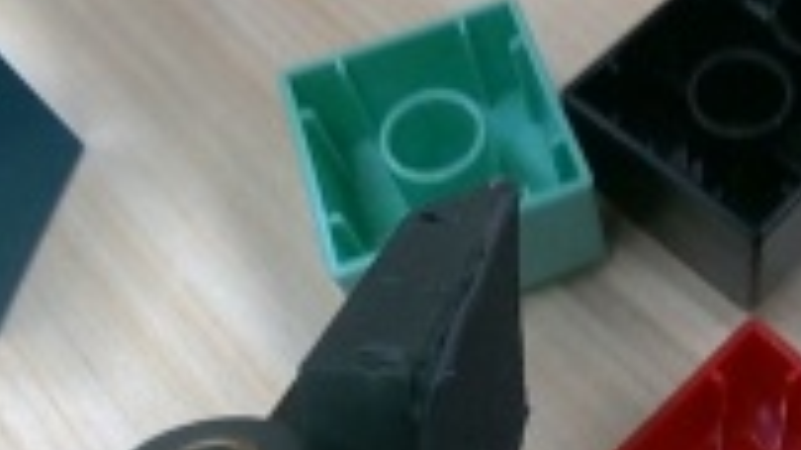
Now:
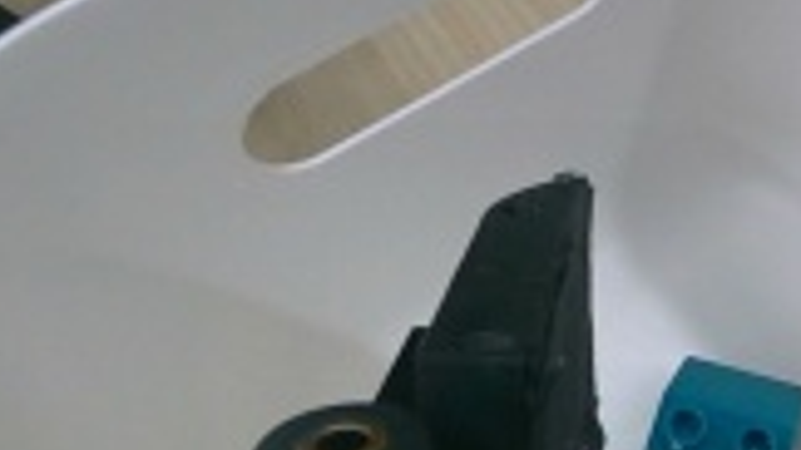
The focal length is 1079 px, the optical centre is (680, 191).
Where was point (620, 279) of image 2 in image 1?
out of view
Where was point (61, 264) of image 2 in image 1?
out of view
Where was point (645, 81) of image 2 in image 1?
out of view
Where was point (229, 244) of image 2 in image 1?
out of view
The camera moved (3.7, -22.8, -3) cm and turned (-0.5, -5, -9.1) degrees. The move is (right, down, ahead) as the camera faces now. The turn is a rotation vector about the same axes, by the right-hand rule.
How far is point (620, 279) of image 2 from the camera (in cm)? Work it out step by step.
In image 1: out of view, so can't triangulate
Depth by eye ≈ 29.2 cm
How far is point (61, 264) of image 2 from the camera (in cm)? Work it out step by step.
In image 1: out of view, so can't triangulate
Depth by eye ≈ 17.9 cm
